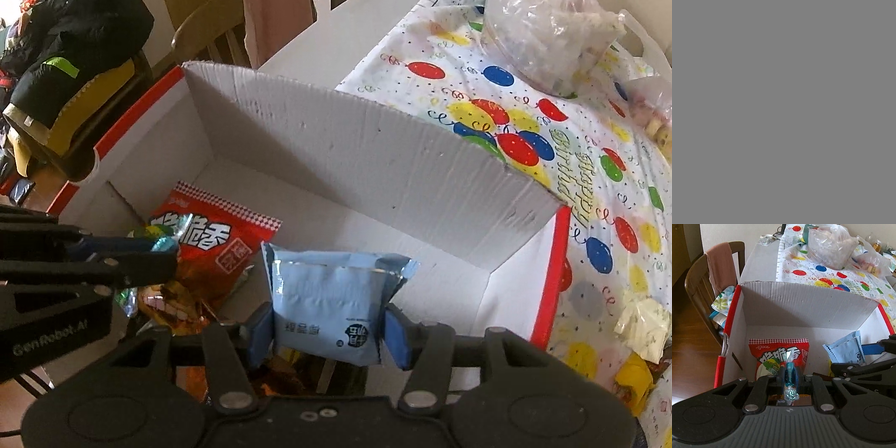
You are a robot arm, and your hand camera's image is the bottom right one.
**Question:** How far off is the spot at column 855, row 307 from the pink cloth @ column 718, row 263?
**Answer:** roughly 57.6 centimeters

**Question:** Am I right that the light blue packet @ column 844, row 349 is closer to the camera than the small teal wrapped candy @ column 789, row 369, or not? (yes/no)
**Answer:** no

**Question:** camera to the pink cloth @ column 718, row 263 distance pls
**Answer:** I'd estimate 47.0 centimeters.

**Question:** Give me the range from the camera to the red snack bag @ column 777, row 351.
**Answer:** I'd estimate 18.6 centimeters.

